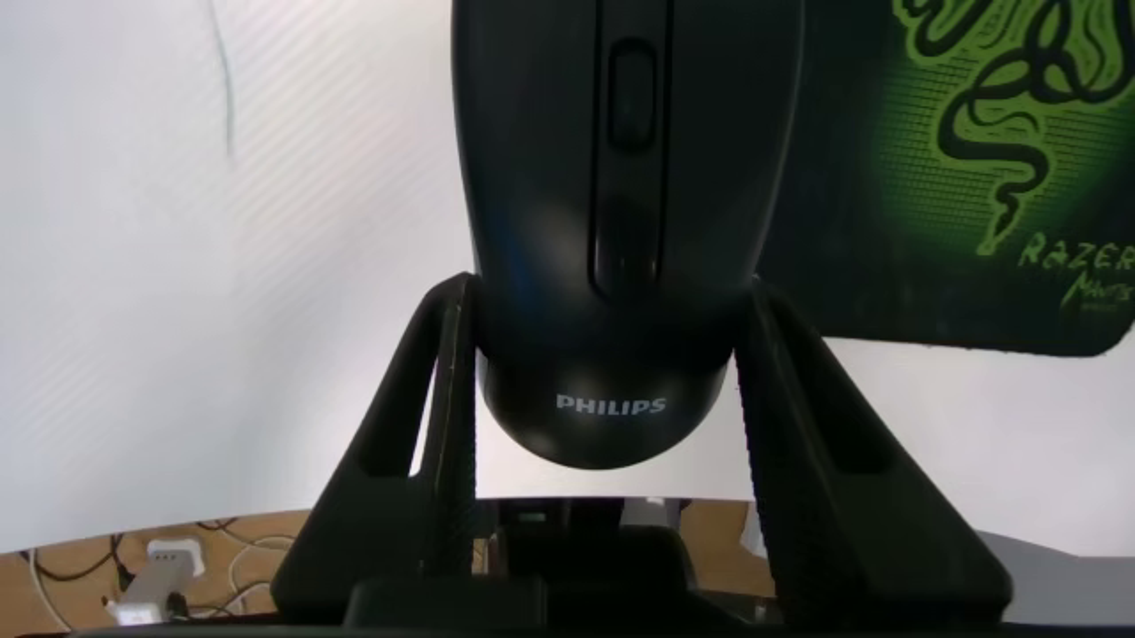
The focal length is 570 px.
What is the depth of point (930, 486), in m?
0.077
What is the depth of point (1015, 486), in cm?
37.7
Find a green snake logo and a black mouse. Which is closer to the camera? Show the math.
Green snake logo: pixel (1047, 46), depth ≈ 25.8 cm
Black mouse: pixel (625, 96), depth ≈ 8.8 cm
Comparison: 8.8 < 25.8
Closer to the camera: black mouse
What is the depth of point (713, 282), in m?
0.100
